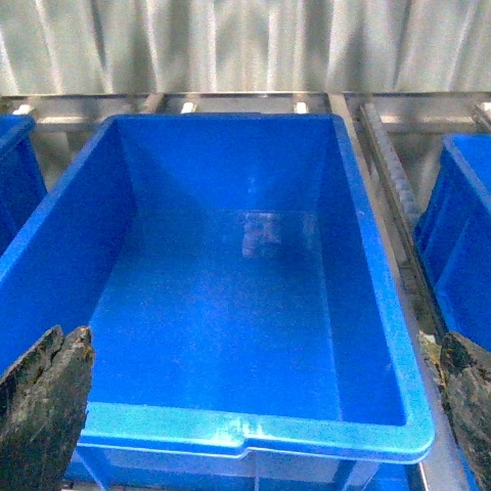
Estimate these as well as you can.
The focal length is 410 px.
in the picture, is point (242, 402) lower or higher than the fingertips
lower

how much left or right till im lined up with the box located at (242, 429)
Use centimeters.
left 0.2 centimetres

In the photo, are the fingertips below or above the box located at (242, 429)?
above

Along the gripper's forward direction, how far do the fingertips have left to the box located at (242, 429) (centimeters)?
7.9 centimetres

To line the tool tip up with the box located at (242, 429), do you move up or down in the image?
down

